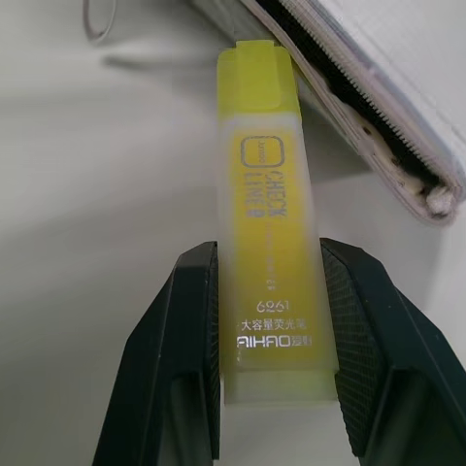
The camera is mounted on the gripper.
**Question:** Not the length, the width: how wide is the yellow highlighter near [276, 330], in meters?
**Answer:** Approx. 0.022 m.

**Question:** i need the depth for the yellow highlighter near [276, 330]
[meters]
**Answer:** Approx. 0.077 m.

